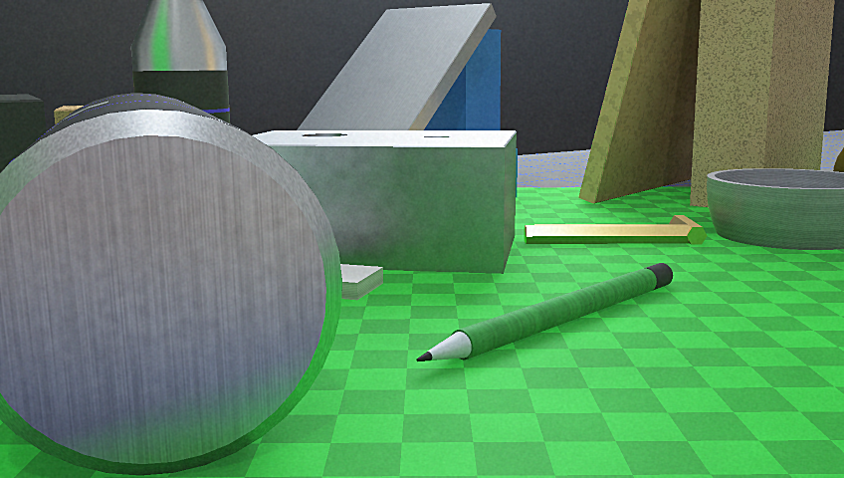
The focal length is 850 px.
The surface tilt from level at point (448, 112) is 90 degrees.
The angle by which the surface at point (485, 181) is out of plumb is 0 degrees.
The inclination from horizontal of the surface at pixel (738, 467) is 0 degrees.
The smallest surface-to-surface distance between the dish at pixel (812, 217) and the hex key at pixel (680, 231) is 0.009 meters.
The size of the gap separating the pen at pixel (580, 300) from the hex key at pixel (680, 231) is 0.065 meters.
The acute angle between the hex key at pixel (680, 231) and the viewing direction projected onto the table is 88 degrees.
